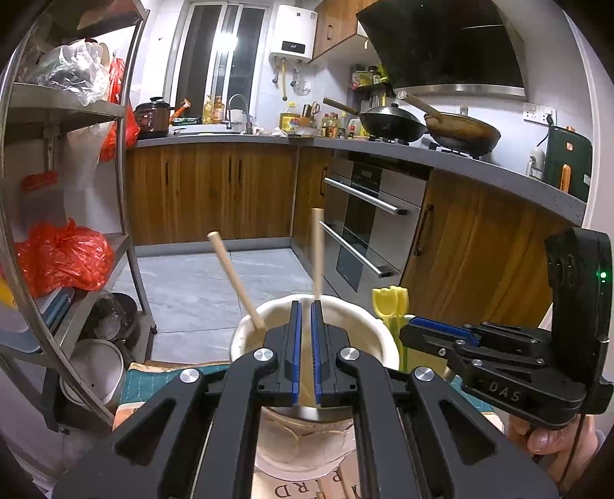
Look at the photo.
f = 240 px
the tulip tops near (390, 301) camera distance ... 177 millimeters.
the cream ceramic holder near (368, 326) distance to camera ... 126 millimeters.
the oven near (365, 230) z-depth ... 856 millimeters.
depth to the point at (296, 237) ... 1611 millimeters.
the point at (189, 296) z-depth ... 1129 millimeters.
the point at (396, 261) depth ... 702 millimeters.
